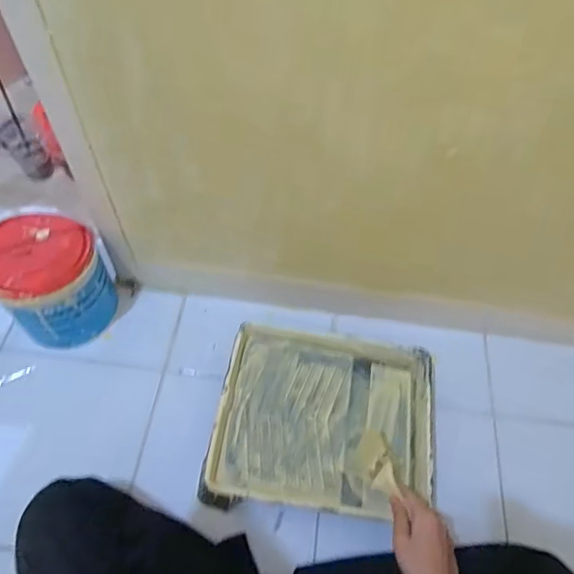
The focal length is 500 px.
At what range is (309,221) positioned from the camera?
2.364ft

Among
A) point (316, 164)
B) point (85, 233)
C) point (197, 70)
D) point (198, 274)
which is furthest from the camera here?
point (198, 274)

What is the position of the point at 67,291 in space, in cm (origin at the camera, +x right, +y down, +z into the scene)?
(-34.7, 0.7, 80.0)

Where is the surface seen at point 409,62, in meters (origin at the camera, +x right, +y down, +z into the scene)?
(0.129, -0.236, 0.505)

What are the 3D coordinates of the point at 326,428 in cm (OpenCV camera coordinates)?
(6.7, 23.4, 83.2)

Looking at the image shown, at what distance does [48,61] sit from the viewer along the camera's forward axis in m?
0.569

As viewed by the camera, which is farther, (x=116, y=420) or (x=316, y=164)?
(x=116, y=420)

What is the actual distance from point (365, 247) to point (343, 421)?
0.308 meters

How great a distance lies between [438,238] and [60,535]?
2.123ft

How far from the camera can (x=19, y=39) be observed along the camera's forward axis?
55.8 cm

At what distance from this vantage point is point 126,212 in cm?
80.3

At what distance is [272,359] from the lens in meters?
0.874

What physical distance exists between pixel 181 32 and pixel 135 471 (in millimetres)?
655

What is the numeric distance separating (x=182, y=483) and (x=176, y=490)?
0.043 ft

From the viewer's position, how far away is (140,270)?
939mm

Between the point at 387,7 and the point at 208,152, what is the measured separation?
301 millimetres

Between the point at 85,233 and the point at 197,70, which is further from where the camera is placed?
the point at 85,233

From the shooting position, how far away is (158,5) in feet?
1.692

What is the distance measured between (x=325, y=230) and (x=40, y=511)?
1.782 ft

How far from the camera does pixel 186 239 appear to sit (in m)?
0.834

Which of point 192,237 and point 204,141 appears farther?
point 192,237

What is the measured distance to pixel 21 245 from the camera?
2.649 feet

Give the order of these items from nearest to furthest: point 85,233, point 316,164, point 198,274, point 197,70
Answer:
1. point 197,70
2. point 316,164
3. point 85,233
4. point 198,274
